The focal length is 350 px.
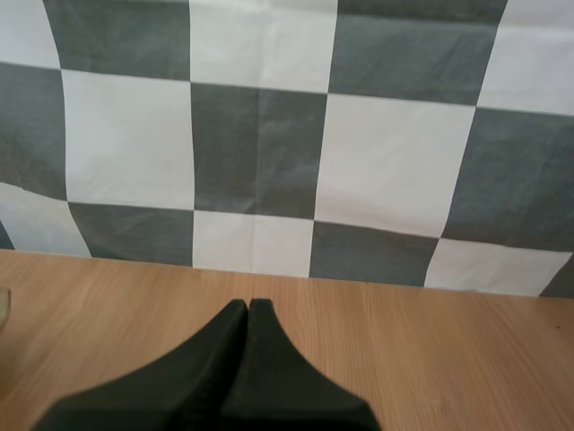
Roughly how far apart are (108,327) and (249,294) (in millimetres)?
159

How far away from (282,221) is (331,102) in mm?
157

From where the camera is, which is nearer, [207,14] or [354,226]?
[207,14]

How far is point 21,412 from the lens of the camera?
0.291m

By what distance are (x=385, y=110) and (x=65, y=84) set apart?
371mm

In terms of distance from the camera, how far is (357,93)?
37.8cm

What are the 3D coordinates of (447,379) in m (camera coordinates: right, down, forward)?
(0.161, 0.162, 0.349)

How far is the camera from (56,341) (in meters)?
0.351

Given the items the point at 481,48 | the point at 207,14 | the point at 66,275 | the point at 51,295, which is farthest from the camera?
the point at 66,275

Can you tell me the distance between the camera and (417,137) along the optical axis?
38.5 cm

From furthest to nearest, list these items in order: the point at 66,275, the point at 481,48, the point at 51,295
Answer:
the point at 66,275
the point at 51,295
the point at 481,48

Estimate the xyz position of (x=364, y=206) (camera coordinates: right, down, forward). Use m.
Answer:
(0.093, -0.015, 0.427)

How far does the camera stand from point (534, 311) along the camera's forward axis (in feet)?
1.452

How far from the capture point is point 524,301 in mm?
458

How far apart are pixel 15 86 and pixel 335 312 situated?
0.462 meters

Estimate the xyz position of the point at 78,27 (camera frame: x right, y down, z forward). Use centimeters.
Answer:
(-23.1, -21.0, 37.8)

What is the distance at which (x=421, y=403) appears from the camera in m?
0.325

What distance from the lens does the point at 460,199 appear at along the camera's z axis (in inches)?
15.93

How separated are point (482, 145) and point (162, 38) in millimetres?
367

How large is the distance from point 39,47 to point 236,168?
25.7cm

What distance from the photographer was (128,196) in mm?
443

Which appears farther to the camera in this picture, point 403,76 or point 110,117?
point 110,117
